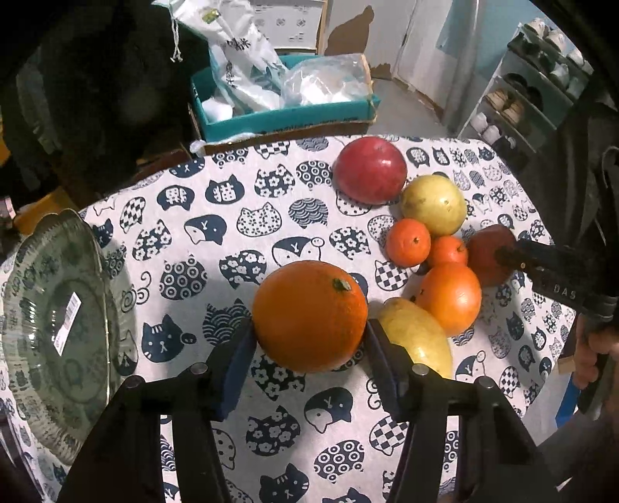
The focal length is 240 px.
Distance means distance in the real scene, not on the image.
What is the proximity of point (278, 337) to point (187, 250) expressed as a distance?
0.402ft

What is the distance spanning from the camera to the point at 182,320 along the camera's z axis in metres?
0.16

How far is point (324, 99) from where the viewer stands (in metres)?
0.38

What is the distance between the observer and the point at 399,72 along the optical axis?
1.27 metres

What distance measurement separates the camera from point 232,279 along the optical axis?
182mm

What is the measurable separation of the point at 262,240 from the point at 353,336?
132 millimetres

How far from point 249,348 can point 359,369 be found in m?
0.11

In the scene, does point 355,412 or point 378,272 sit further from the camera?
point 378,272

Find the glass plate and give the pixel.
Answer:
(50, 321)

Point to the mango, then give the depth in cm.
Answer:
[420, 341], 13.6 cm

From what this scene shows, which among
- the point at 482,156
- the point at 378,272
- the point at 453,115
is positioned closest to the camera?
the point at 378,272

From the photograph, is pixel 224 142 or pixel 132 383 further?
pixel 224 142

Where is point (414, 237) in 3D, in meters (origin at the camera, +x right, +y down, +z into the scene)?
(0.096, -0.021, 0.197)

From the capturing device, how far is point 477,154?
12.91 inches

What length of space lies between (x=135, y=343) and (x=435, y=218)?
29.2 cm

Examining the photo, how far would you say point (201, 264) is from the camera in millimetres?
177

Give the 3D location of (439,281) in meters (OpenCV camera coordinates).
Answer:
(0.106, 0.016, 0.170)

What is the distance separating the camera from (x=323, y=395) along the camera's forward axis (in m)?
0.16

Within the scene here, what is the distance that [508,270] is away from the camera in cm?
17.8
